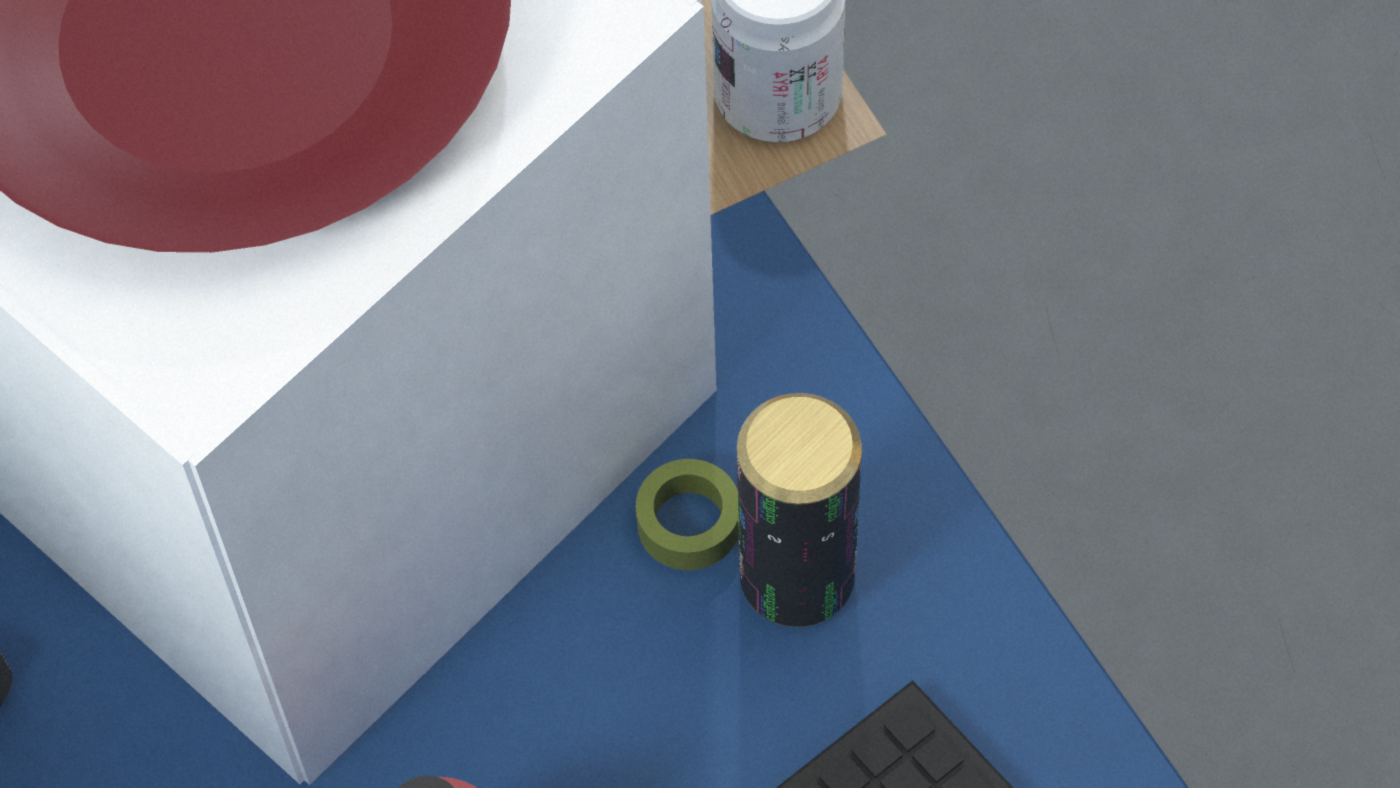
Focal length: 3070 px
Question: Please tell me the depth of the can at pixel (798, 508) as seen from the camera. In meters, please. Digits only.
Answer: 1.29

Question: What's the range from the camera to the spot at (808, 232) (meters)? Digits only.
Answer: 2.39

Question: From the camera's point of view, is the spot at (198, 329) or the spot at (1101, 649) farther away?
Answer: spot at (1101, 649)

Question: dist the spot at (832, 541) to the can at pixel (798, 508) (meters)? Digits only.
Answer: 0.04

